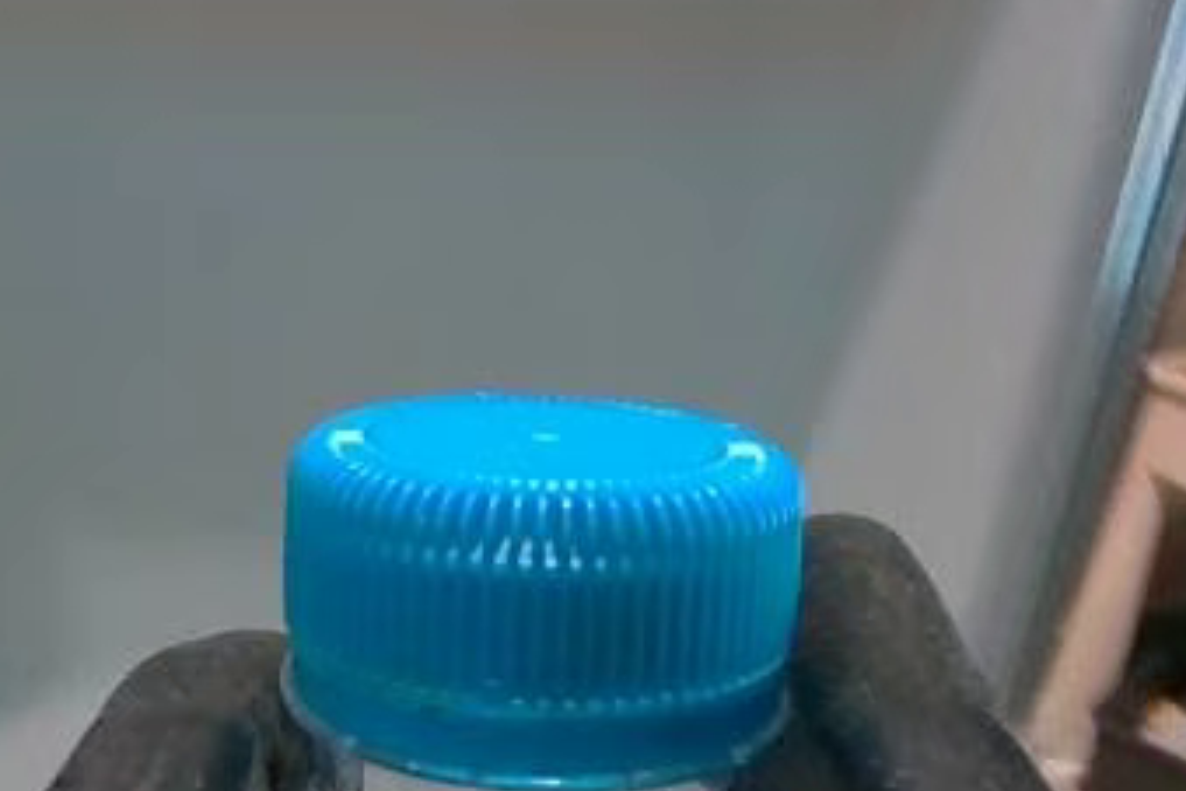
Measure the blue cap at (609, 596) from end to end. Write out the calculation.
Real size ~ 2.8 cm
Opposite edges: (286, 580), (796, 606)
Size in the image = sqrt((796 - 286)**2 + (606 - 580)**2) = 511 px
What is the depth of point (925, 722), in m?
0.070
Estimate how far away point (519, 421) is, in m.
0.081
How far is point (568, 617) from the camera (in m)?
0.070
